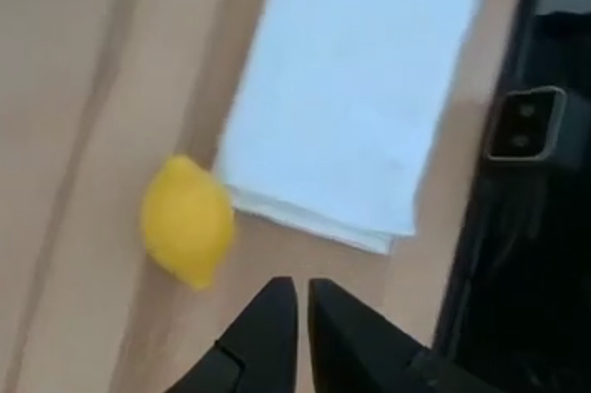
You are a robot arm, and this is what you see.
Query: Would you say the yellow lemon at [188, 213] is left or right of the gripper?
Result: Left
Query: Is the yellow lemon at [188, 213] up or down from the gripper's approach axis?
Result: Down
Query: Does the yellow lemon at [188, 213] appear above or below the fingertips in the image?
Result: Above
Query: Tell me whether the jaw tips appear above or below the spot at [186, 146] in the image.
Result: Below
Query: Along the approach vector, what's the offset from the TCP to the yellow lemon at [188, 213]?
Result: 123 millimeters
